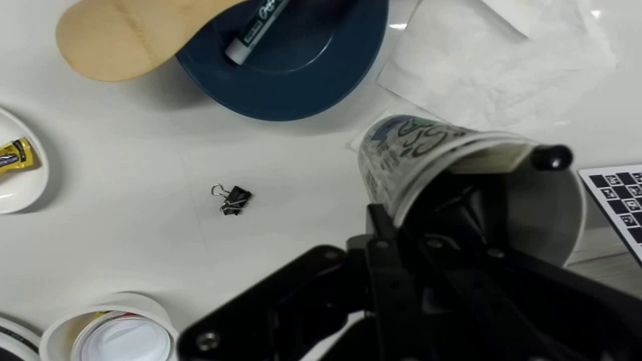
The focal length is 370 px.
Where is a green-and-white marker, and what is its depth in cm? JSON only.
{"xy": [246, 40], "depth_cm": 33.0}
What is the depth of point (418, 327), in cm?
8.1
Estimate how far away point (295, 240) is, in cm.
47.4
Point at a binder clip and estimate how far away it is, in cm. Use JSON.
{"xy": [237, 197], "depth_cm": 42.3}
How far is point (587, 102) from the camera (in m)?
0.45
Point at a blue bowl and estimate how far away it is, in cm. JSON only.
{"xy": [308, 63], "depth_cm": 36.5}
